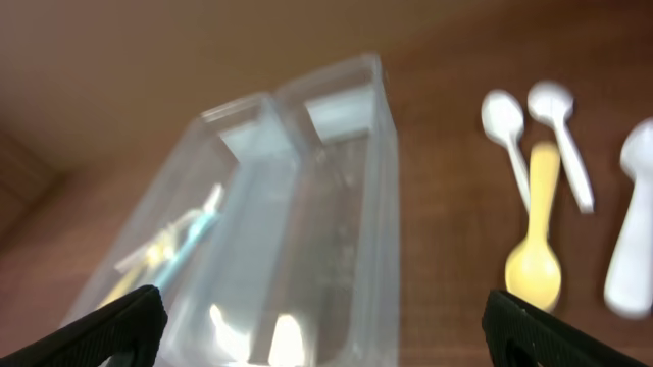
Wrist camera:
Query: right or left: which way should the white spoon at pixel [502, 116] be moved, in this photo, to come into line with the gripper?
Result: left
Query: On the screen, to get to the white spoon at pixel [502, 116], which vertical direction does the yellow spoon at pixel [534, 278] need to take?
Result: up
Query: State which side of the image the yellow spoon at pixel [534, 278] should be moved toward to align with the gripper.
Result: left
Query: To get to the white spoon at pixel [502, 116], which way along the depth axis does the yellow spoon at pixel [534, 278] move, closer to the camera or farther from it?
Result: farther
